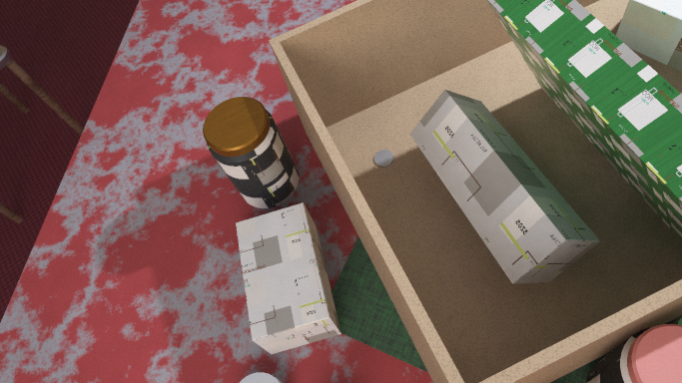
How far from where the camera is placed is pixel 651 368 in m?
0.36

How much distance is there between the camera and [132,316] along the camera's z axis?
602 mm

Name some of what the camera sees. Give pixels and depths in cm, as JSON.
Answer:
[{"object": "box", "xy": [635, 117], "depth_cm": 38.6}]

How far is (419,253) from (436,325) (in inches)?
3.21

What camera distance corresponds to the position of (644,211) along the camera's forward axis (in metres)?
0.55

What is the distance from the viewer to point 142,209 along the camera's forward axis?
675 mm

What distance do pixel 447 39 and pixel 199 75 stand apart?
379 millimetres

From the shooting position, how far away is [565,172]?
0.59 metres

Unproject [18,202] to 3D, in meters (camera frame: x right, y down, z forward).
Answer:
(-1.183, 0.042, 1.868)

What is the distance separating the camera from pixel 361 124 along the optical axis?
2.217 ft

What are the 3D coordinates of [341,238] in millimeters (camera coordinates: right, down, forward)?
(0, 56, 603)

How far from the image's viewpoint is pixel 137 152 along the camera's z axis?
2.382 ft

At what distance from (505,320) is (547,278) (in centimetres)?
6.0

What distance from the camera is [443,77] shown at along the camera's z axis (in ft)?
2.26
